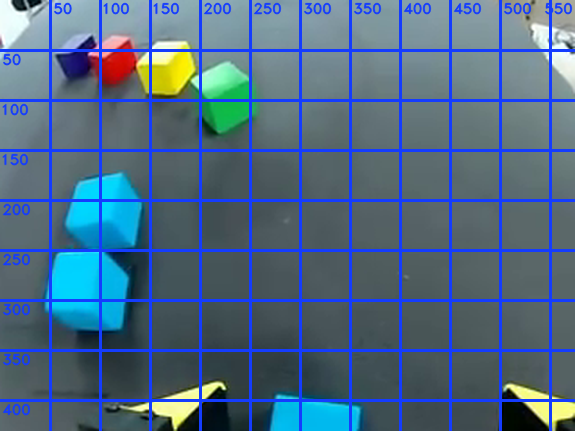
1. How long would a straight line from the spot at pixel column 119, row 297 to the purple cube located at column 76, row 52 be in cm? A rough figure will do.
25 cm
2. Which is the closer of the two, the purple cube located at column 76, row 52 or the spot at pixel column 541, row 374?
Should be the spot at pixel column 541, row 374.
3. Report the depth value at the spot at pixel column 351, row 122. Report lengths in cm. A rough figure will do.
Its depth is about 24 cm.
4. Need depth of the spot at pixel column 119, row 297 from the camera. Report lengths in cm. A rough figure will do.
Its depth is about 17 cm.
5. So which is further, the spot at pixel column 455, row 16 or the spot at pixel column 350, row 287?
I think the spot at pixel column 455, row 16.
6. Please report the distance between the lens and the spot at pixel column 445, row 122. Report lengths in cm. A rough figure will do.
Somewhere near 23 cm.
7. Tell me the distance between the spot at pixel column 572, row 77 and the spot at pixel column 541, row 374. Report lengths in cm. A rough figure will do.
They're about 179 cm apart.
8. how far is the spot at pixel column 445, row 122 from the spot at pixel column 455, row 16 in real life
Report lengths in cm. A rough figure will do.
Roughly 18 cm in a straight line.
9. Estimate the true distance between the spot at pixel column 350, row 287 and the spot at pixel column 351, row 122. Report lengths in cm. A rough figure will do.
Roughly 11 cm in a straight line.
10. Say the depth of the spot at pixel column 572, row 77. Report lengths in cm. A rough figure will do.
Approximately 129 cm.
